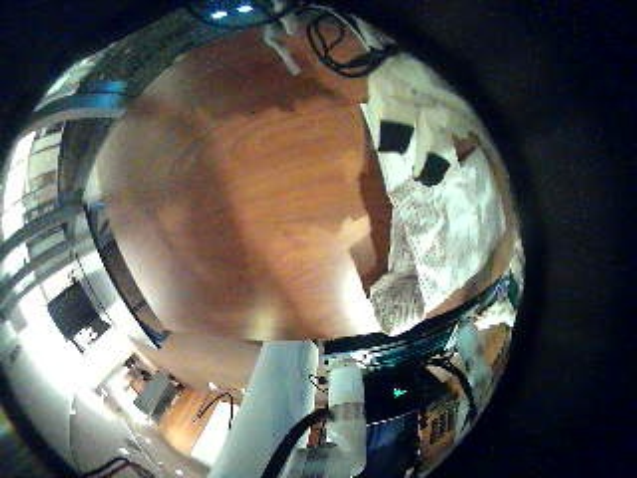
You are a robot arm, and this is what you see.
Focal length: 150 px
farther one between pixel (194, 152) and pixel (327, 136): pixel (194, 152)
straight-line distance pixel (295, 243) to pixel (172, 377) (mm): 5933
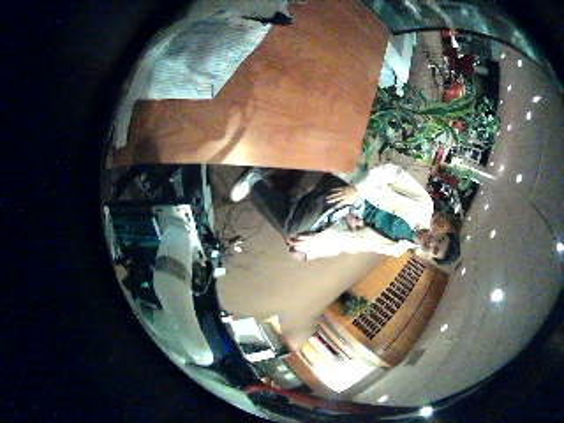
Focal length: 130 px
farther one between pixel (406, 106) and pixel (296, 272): pixel (296, 272)
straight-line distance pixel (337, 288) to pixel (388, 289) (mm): 2059
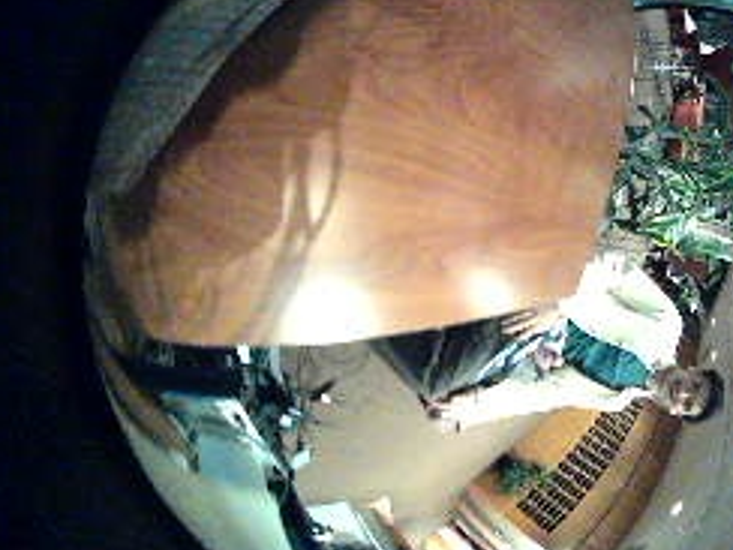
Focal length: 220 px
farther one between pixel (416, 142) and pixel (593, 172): pixel (593, 172)
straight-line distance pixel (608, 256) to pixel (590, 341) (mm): 291
